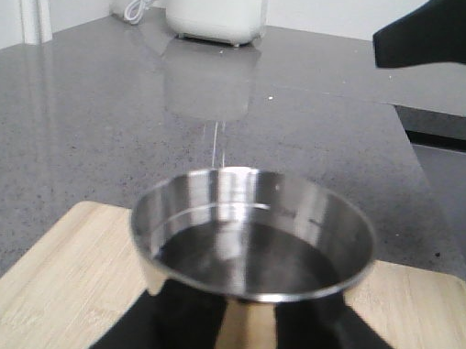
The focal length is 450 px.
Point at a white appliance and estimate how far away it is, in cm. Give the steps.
Pixel: (219, 7)
Edges: (166, 9), (266, 9)
Size in the image = 266 - 166 = 100 px
Physical size: about 20.4 cm
Distance from the camera = focal length * physical size / size in the image = 450 * 20.4 / 100 = 91.8 cm
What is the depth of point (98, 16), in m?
0.989
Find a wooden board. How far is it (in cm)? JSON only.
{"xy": [59, 299], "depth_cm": 24.1}
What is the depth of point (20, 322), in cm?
22.4
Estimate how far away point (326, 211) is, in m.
0.095
